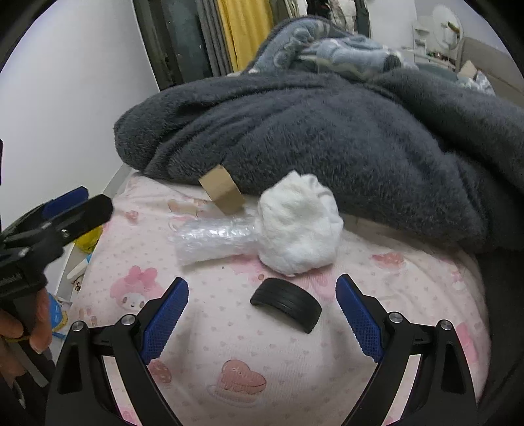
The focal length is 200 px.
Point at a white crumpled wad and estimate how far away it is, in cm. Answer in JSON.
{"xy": [298, 226], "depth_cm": 13.9}
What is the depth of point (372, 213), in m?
0.150
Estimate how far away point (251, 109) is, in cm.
19.8
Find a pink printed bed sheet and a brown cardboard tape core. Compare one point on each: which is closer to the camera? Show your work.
Pink printed bed sheet: at (295, 377), depth ≈ 9.6 cm
Brown cardboard tape core: at (223, 190), depth ≈ 14.9 cm
Depths: 9.6 < 14.9
Answer: pink printed bed sheet
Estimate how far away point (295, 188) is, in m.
0.140
